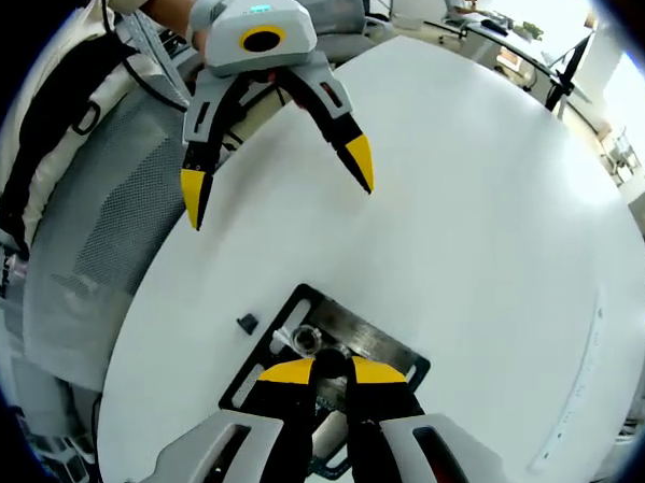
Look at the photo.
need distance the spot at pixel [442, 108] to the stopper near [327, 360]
The Euclidean distance from the spot at pixel [442, 108] to the stopper near [327, 360] measures 363 millimeters.
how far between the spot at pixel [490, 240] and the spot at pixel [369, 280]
Between the spot at pixel [490, 240] and the spot at pixel [369, 280], the distance is 143 millimeters.
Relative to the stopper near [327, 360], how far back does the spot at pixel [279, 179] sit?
From the viewpoint, the spot at pixel [279, 179] is farther than the stopper near [327, 360] by approximately 126 millimeters.
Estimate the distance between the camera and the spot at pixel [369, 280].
The spot at pixel [369, 280] lies at roughly 198 millimeters from the camera.
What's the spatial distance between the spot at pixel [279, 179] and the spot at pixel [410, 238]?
In the real scene, the spot at pixel [279, 179] and the spot at pixel [410, 238] are separated by 152 millimeters, point to point.
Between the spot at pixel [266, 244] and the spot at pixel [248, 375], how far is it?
The distance from the spot at pixel [248, 375] to the spot at pixel [266, 244] is 127 millimeters.
